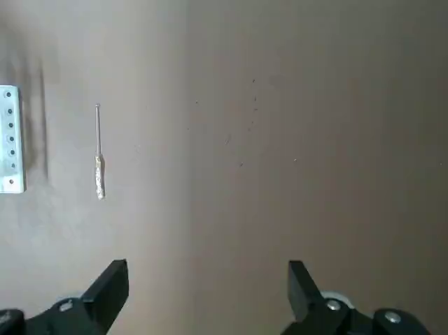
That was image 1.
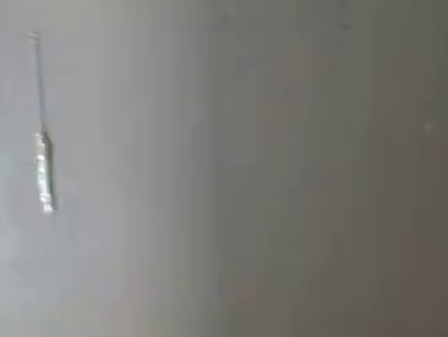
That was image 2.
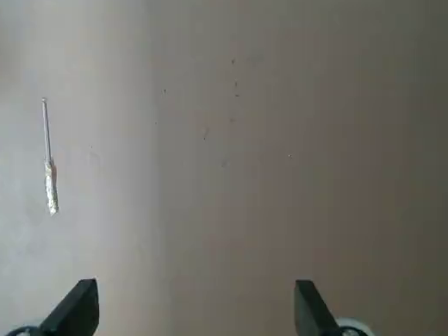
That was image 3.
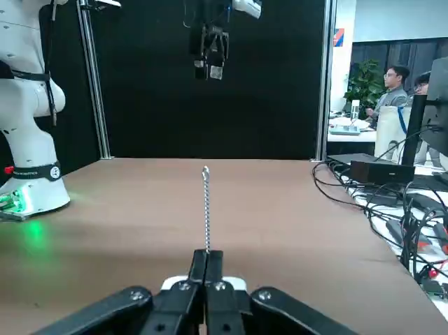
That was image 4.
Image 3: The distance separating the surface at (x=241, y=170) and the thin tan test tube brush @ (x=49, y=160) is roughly 32.6 cm.
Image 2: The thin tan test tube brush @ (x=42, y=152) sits 59.1 cm from the camera.
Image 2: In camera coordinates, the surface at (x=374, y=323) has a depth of 58.5 cm.
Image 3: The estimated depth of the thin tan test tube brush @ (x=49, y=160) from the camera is 55.7 cm.
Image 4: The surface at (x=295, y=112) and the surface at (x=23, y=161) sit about 107.3 cm from each other.
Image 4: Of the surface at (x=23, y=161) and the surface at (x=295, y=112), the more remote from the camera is the surface at (x=295, y=112).
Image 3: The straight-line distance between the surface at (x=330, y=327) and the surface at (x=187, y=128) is 47.7 cm.
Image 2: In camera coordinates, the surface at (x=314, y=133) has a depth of 56.0 cm.
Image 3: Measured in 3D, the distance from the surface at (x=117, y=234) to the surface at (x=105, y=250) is 3.7 cm.
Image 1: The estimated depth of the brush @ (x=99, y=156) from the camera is 56.0 cm.
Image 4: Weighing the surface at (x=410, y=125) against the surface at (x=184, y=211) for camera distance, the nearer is the surface at (x=184, y=211).
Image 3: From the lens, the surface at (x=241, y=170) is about 57.0 cm away.
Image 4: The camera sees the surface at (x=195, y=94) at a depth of 131.9 cm.
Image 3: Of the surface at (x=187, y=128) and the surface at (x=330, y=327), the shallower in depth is the surface at (x=330, y=327).
